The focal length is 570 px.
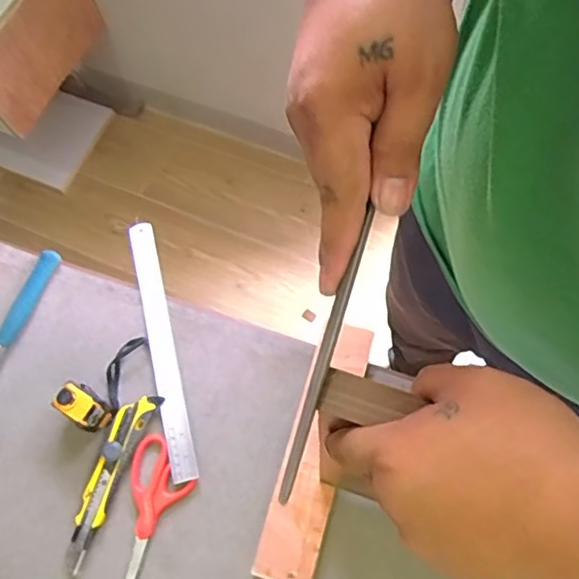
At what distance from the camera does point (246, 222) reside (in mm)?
1361

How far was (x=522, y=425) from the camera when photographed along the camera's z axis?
22.2 cm

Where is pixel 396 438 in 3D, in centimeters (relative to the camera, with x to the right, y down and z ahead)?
(4.6, 6.4, 24.4)

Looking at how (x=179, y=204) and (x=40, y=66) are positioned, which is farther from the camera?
(x=179, y=204)

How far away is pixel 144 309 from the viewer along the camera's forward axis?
667mm

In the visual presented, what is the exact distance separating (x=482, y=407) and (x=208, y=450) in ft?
1.41

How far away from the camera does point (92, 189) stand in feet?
4.74

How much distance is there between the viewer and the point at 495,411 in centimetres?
22.9

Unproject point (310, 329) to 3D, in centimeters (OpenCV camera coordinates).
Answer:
(4.7, 8.9, 125.0)

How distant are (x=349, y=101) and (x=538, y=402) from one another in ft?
0.48

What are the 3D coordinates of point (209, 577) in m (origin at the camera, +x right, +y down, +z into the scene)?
(-0.081, 0.289, 0.568)

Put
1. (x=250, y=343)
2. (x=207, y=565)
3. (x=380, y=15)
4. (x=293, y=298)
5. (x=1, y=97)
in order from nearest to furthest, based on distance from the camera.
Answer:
(x=380, y=15) → (x=207, y=565) → (x=250, y=343) → (x=1, y=97) → (x=293, y=298)

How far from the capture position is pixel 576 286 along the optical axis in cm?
24.8

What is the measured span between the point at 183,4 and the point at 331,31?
1.35m

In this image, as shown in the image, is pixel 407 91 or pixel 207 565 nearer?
pixel 407 91

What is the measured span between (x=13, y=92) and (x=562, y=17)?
112.3cm

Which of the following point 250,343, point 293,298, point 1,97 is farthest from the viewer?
point 293,298

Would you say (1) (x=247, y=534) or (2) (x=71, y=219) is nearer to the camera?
(1) (x=247, y=534)

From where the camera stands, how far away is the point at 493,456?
0.22m

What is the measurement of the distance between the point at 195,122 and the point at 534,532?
1.43 metres

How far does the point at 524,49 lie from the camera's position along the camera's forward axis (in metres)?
0.23

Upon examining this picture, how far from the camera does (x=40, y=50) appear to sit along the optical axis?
108.6 cm

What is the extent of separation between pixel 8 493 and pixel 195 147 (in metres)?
1.03
